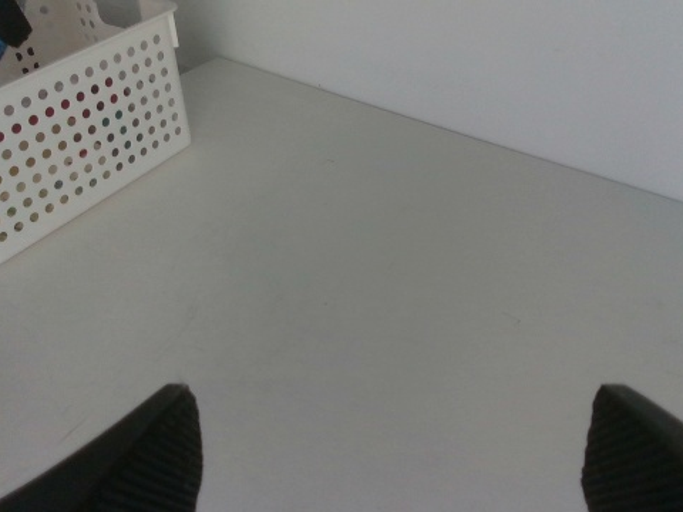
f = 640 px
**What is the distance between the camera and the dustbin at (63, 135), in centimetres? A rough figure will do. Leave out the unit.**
55

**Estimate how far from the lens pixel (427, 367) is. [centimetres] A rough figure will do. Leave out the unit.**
43

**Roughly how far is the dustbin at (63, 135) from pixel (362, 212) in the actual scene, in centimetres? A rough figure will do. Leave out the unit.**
26

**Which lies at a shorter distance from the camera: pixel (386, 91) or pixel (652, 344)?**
pixel (652, 344)

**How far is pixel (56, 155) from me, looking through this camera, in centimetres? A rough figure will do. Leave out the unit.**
55

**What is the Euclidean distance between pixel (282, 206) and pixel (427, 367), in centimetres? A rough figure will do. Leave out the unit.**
23

